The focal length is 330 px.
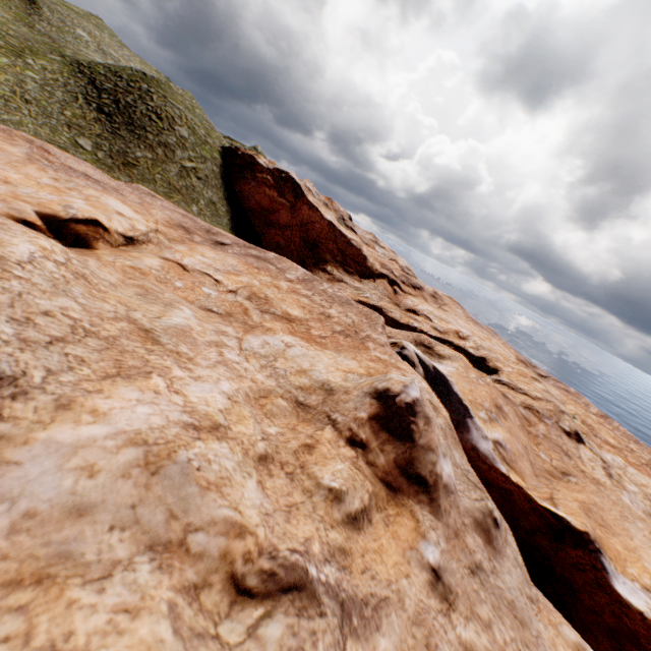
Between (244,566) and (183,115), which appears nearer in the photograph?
(244,566)

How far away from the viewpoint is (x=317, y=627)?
7.02 meters

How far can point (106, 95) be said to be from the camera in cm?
3253

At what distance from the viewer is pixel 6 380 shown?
764 centimetres

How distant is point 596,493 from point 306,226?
3613cm

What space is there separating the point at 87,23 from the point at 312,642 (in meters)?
85.2

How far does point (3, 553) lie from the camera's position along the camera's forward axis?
5.54m

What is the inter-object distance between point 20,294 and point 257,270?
15.4 meters

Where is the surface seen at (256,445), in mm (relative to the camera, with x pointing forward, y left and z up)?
(10750, 2268, -3947)

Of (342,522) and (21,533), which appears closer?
(21,533)

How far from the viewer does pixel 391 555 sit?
1023cm

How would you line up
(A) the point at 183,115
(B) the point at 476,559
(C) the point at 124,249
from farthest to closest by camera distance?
1. (A) the point at 183,115
2. (C) the point at 124,249
3. (B) the point at 476,559

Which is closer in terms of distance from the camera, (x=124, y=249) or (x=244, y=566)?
(x=244, y=566)

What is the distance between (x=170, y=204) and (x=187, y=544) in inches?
1060

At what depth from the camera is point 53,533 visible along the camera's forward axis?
6.16m

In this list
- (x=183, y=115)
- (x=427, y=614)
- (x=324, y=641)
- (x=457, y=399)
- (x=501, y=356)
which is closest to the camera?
(x=324, y=641)

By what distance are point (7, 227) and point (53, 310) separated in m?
4.16

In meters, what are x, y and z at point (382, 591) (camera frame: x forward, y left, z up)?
(9.09, -1.60, -7.42)

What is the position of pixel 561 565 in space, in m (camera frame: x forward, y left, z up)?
(17.47, -12.69, -12.86)

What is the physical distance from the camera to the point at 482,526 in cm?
1325

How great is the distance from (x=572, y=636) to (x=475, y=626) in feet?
20.1

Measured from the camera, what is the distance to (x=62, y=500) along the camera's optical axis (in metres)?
6.54

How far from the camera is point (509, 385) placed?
100ft
